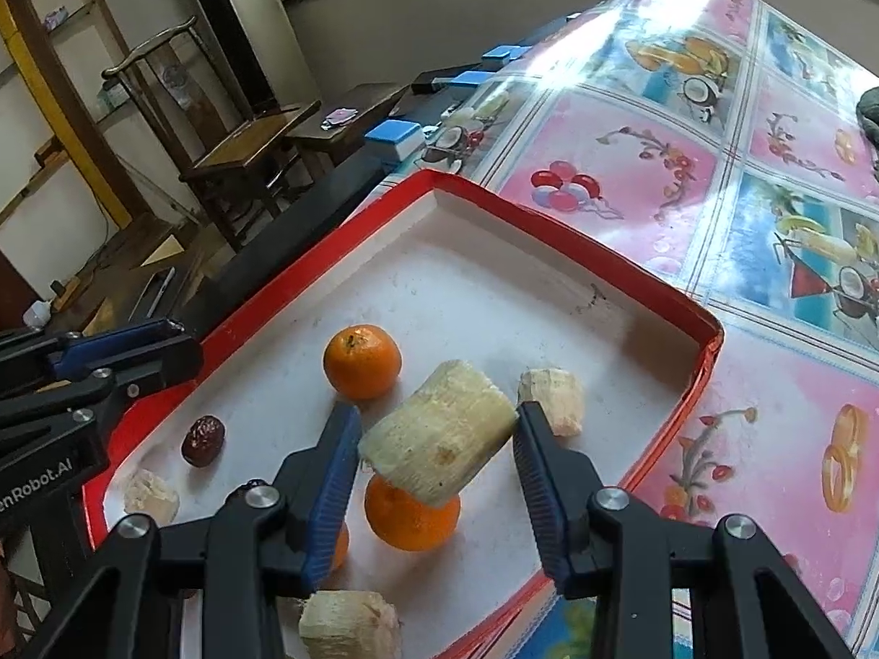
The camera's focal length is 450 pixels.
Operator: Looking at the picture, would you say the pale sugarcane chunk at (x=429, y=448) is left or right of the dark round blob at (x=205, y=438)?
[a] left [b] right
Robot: [b]
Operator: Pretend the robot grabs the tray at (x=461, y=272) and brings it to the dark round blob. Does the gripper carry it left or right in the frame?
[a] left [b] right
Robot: [a]
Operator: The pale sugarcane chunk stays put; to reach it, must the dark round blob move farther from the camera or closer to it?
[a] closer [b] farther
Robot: [a]
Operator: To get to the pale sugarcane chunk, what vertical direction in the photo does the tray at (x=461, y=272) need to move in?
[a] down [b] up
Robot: [a]
